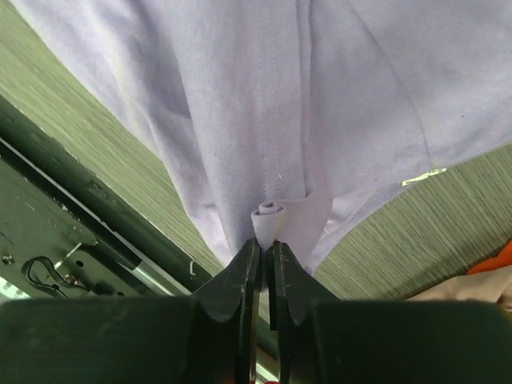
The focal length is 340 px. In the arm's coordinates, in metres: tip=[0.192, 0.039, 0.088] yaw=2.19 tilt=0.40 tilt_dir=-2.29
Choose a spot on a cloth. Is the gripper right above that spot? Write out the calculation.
Cloth: at (288, 113)
Going straight down, the gripper lands at: (266, 248)
Offset right in the picture ~ 0.006 m
Offset up in the picture ~ 0.048 m
Picture right, in the arm's axes = (cos(yaw), sin(yaw)) = (cos(2.19), sin(2.19)) = (-0.580, 0.814)
Picture up, in the arm's axes = (-sin(yaw), cos(yaw)) = (-0.814, -0.580)
Move = offset right * picture right + offset up * picture up = 0.006 * (-0.580, 0.814) + 0.048 * (-0.814, -0.580) = (-0.043, -0.023) m
New position = tip + move = (0.192, 0.039) + (-0.043, -0.023) = (0.149, 0.016) m
Length of the move = sqrt((-0.043)**2 + (-0.023)**2) = 0.049 m
Lined up (within 0.02 m)? 0.049 >= 0.02, so no
